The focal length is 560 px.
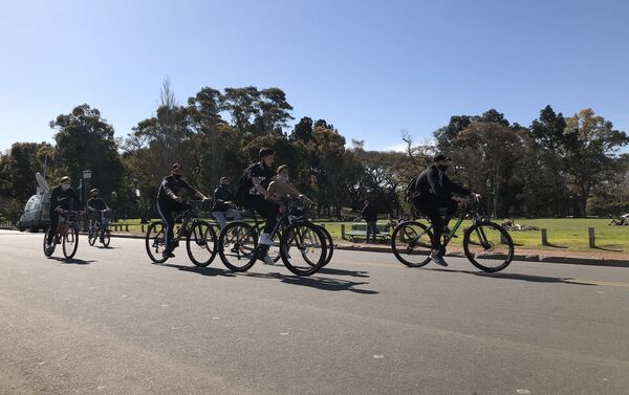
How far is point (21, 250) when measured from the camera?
15.1 metres

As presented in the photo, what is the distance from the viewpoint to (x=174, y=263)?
11.2 metres

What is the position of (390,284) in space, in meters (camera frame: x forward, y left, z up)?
(8.21, -1.12, -1.29)

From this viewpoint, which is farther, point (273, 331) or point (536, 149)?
point (536, 149)

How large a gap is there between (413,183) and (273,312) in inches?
186

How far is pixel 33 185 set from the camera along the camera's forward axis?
223 ft

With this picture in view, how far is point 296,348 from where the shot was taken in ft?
16.0

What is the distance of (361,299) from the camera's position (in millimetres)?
7027

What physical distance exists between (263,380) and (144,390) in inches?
33.3

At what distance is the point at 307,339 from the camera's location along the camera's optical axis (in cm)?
512

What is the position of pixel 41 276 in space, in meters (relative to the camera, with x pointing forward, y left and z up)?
(9.62, 4.73, -1.36)

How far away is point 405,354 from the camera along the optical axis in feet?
15.2

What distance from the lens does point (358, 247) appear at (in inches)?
653

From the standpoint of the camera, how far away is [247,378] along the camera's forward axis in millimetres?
4125

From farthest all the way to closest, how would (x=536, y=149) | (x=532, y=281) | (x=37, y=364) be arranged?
1. (x=536, y=149)
2. (x=532, y=281)
3. (x=37, y=364)

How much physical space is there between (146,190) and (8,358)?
6432 cm

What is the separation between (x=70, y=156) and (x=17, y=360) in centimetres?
5792

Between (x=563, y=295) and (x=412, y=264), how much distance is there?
3436mm

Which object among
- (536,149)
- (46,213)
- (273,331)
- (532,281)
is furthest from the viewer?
(536,149)

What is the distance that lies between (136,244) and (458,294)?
517 inches

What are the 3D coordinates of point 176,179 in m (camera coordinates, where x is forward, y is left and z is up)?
(11.38, 2.82, 0.37)

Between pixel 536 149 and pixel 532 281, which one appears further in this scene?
pixel 536 149
